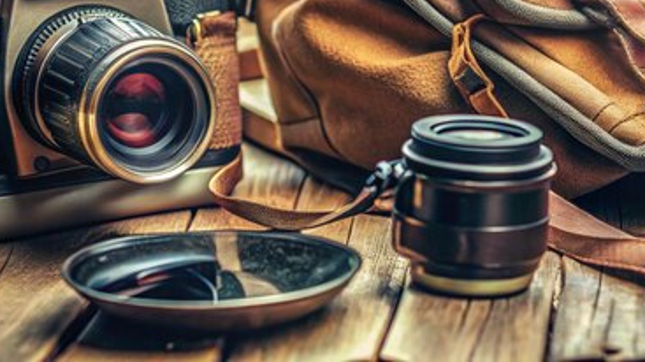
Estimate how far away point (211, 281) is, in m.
0.593
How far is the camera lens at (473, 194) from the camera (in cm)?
58.7
